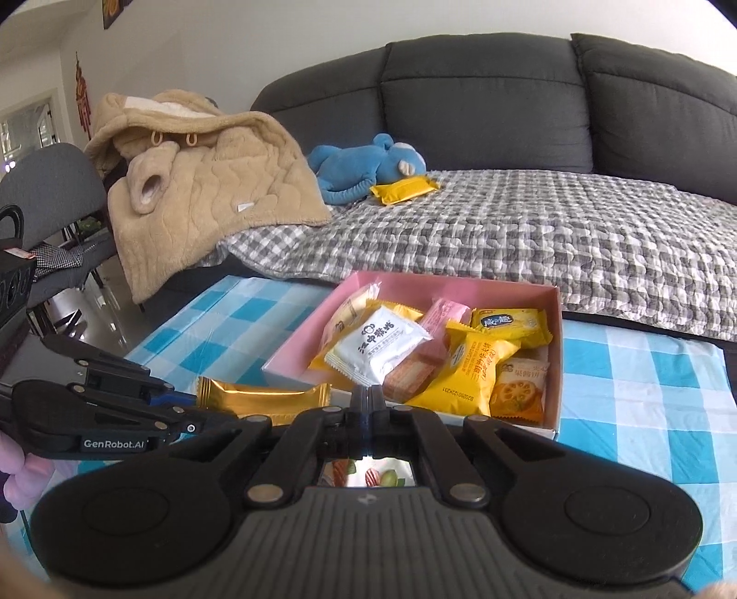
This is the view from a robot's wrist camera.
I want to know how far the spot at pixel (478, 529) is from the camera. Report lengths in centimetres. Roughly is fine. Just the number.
5
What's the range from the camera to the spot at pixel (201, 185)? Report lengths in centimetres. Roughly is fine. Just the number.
73
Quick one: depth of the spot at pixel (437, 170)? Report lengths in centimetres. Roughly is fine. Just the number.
83
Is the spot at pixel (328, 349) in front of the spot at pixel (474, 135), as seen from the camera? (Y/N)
Y
